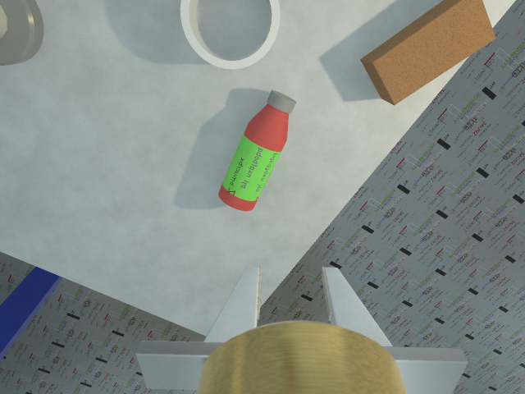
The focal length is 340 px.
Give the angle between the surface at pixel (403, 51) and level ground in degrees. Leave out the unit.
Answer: 0
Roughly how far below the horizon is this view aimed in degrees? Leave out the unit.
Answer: 64
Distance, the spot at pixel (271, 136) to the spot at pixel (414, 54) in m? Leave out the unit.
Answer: 0.164
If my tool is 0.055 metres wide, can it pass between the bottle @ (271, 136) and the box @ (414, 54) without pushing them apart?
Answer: Yep
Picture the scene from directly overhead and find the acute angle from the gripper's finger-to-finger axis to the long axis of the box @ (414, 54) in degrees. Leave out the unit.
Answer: 35
